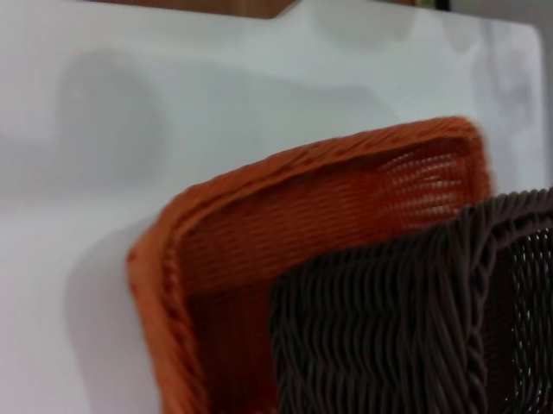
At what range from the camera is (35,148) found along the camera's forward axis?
282 millimetres

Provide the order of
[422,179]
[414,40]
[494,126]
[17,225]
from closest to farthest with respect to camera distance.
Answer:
[17,225] < [422,179] < [414,40] < [494,126]

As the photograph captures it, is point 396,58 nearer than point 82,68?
No

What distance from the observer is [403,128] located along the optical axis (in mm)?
343

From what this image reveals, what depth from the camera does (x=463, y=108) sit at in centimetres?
54.5

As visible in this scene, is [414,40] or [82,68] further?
[414,40]

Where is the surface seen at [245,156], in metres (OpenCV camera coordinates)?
(-0.026, -0.037, 0.370)

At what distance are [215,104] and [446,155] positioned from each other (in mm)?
189

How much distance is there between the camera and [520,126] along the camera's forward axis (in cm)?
62.4

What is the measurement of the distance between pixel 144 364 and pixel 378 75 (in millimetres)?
303

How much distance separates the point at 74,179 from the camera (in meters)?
0.296

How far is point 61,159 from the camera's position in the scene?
0.291 m

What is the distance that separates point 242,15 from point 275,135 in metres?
0.086

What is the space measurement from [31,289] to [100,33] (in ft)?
0.487

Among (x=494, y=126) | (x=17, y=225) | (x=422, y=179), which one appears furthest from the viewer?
(x=494, y=126)

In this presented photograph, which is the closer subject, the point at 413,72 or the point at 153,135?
the point at 153,135

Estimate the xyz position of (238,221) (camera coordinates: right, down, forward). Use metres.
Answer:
(-0.030, 0.009, 0.350)

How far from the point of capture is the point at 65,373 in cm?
29.5

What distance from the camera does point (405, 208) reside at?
0.431 m

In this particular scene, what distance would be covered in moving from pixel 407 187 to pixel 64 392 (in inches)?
11.29

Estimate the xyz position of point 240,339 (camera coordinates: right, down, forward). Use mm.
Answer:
(-28, 88, 353)

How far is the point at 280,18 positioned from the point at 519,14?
1.271ft

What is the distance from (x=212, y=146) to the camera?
35.2 cm
